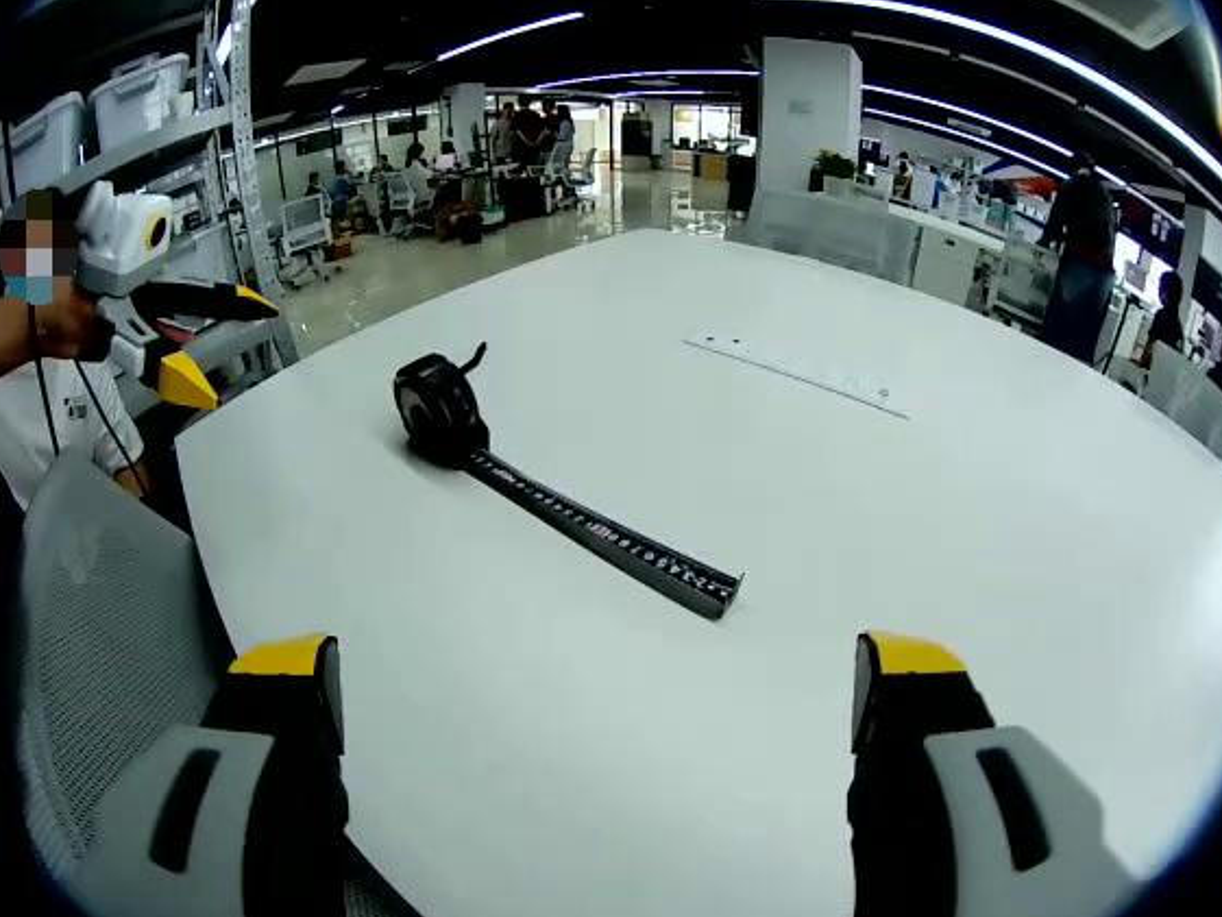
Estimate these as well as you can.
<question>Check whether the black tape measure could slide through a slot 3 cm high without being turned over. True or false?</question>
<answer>false</answer>
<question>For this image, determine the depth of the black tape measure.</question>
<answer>~35.6 cm</answer>
